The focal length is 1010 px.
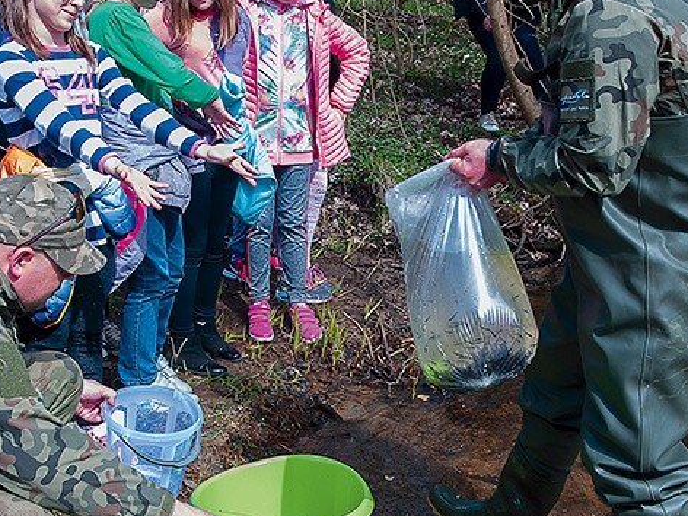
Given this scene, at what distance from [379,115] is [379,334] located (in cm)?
328

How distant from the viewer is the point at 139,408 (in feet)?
10.5

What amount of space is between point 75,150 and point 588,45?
5.79 feet

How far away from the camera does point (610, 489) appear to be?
8.94 feet

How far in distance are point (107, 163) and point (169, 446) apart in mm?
965

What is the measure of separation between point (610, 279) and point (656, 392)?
330 millimetres

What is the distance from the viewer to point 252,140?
14.0ft

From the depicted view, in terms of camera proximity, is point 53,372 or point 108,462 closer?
point 108,462

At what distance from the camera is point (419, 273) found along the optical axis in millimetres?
3379

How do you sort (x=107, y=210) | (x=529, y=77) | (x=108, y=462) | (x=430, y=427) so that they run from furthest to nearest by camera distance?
(x=430, y=427), (x=107, y=210), (x=529, y=77), (x=108, y=462)

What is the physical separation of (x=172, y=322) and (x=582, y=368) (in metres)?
1.98

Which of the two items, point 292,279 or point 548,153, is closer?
point 548,153

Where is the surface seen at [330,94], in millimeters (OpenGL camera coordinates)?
(-67, 792, -4861)

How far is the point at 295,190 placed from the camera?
15.3 ft

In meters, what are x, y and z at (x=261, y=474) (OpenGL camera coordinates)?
(-0.26, -0.68, -3.17)

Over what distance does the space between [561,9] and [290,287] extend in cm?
244

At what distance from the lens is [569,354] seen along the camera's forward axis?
9.93 ft

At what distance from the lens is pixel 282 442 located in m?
4.06

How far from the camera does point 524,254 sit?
630 centimetres

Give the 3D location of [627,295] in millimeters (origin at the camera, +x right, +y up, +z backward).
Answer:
(732, -96, -2590)

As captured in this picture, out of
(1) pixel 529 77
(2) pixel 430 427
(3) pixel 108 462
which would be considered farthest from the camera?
(2) pixel 430 427

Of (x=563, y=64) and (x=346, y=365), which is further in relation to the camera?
(x=346, y=365)

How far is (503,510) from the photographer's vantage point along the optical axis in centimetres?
332
